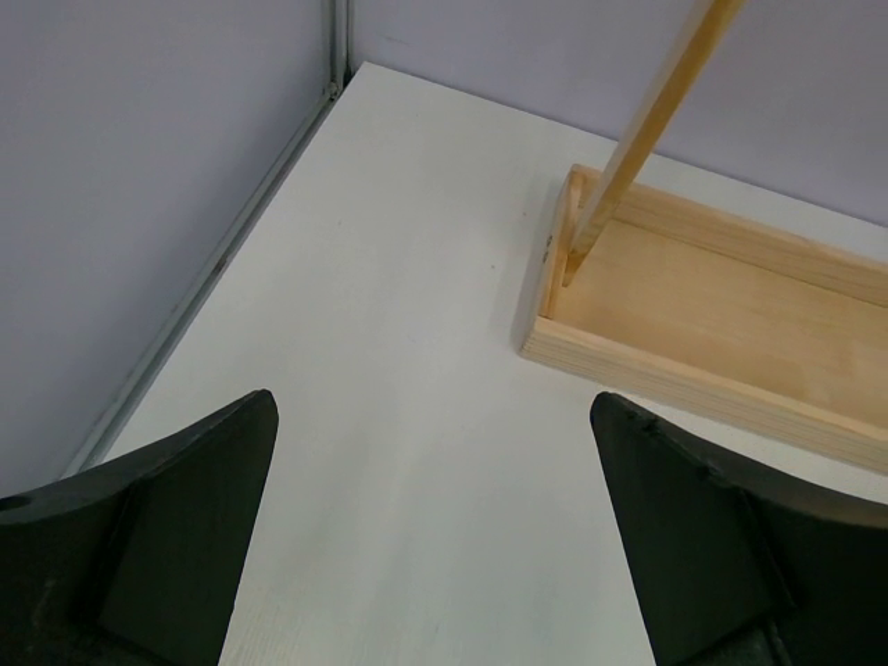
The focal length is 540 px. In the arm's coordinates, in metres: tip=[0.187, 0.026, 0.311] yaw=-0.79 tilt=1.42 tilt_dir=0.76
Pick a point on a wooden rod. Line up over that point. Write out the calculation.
Wooden rod: pixel (636, 142)
Spot straight below the gripper: (381, 574)
Error right in the picture ≈ 0.159 m
Error up in the picture ≈ 0.275 m
Picture right, in the arm's axes = (cos(yaw), sin(yaw)) = (cos(-0.79), sin(-0.79)) = (0.704, -0.710)
Picture up, in the arm's axes = (-sin(yaw), cos(yaw)) = (0.710, 0.704)
Move = error right · picture right + error up · picture up = 0.159 · (0.704, -0.710) + 0.275 · (0.710, 0.704) = (0.307, 0.081) m
New position = tip + move = (0.187, 0.026) + (0.307, 0.081) = (0.494, 0.107) m
Distance to move = √(0.307² + 0.081²) = 0.318 m
Already lined up (within 0.02 m)? 0.318 ≥ 0.02, so no
